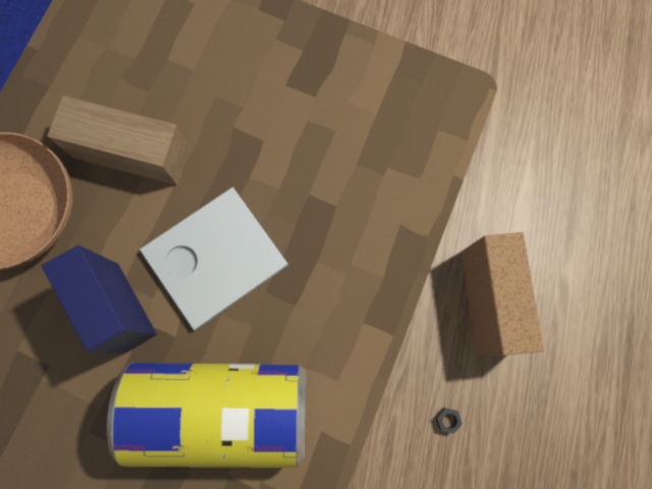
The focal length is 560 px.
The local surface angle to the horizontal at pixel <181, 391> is 30°.
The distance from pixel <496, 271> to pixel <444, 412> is 0.11 m.
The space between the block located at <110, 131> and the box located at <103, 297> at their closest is 0.07 m.
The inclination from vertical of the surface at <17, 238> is 89°.
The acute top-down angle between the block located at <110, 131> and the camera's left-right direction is 15°.
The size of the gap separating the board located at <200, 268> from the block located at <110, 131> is 0.03 m.
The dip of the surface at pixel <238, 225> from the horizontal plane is 0°.
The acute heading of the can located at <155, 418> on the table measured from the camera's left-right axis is 1°.
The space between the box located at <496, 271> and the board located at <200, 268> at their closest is 0.13 m.
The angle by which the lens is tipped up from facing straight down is 11°.
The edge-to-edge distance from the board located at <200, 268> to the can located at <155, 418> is 0.03 m.
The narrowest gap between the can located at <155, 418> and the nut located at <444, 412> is 0.10 m.
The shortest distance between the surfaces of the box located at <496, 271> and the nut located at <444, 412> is 0.04 m.
